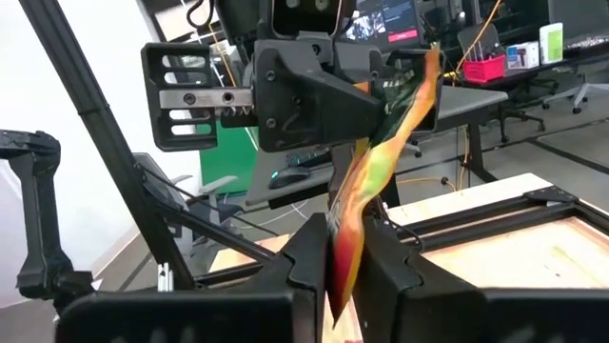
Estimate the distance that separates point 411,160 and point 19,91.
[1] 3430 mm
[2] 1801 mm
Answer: [1] 3430 mm
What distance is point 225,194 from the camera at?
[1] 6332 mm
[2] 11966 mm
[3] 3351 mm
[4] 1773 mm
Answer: [3] 3351 mm
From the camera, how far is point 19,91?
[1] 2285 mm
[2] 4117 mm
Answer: [1] 2285 mm
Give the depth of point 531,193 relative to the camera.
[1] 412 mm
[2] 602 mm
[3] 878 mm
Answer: [2] 602 mm
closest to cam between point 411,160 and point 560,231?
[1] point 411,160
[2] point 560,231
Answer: [2] point 560,231
